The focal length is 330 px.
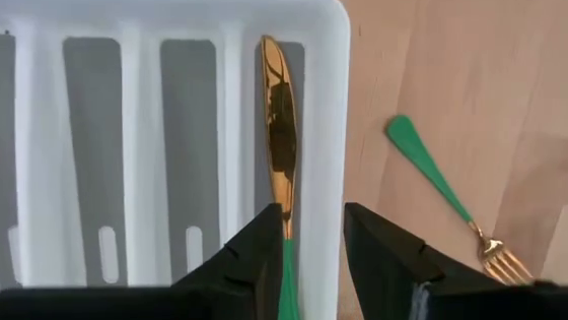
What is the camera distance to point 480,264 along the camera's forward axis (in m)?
0.252

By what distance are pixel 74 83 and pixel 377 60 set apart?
0.199m

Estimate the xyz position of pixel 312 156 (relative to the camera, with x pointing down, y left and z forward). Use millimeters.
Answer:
(-2, -19, 220)

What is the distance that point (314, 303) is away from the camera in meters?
0.234

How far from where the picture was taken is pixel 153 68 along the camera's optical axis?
0.208m

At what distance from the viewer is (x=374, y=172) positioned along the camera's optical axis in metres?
0.236

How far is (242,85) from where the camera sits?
0.208 meters

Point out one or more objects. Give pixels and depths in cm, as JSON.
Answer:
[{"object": "gold-bladed knife", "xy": [280, 107], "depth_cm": 21.8}, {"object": "white tray", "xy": [333, 107], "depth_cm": 18.2}, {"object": "fork", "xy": [434, 173], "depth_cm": 23.7}]

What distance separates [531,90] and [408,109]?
0.089 meters

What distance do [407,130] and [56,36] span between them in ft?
0.764

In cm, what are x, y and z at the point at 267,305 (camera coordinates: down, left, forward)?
(3.3, 0.4, 7.5)

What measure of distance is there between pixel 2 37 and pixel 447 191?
311 millimetres

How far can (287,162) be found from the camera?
224mm

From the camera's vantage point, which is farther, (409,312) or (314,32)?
(314,32)

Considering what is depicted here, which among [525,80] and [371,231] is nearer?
[371,231]

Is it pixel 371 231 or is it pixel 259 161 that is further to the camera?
pixel 259 161

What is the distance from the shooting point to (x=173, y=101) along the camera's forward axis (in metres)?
0.216

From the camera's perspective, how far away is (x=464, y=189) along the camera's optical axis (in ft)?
0.792
